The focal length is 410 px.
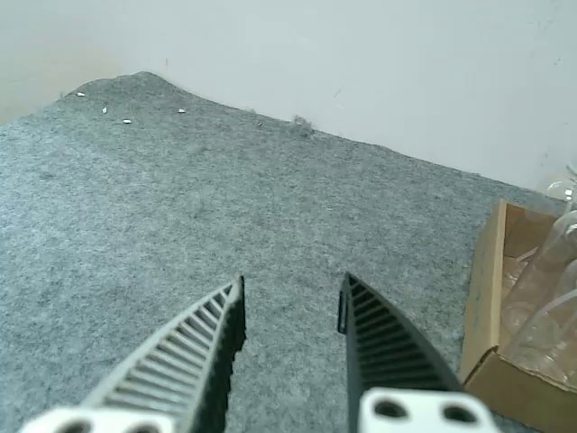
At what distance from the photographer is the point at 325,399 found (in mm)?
248

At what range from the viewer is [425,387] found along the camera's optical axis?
85 mm

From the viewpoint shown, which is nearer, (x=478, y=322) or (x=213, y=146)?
(x=478, y=322)

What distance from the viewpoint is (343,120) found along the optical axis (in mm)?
516

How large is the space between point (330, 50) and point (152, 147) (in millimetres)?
234

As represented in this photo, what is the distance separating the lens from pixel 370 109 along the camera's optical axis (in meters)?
0.492

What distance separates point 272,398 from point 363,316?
0.529ft

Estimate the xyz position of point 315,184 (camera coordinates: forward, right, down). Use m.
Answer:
(0.430, 0.030, -0.036)

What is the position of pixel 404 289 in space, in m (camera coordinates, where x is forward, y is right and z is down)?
(0.328, 0.095, 0.057)

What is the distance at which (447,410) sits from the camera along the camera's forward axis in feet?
0.249

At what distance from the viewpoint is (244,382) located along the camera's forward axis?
0.831 ft

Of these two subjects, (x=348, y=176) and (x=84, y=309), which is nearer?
(x=84, y=309)

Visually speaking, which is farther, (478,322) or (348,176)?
(348,176)

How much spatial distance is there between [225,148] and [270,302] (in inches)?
9.10

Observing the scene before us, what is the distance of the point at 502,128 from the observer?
439 millimetres

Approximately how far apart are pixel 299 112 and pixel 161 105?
0.186 meters

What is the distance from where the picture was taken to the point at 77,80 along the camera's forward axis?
0.684 metres
